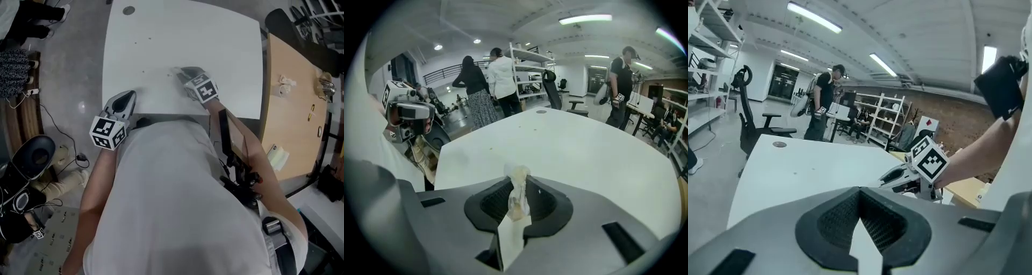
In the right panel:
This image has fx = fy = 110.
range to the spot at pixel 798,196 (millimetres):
229
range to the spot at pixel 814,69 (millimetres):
5206
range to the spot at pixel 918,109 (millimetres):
3774
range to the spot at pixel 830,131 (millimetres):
3933
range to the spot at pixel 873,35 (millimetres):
1982
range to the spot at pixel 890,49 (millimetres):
2378
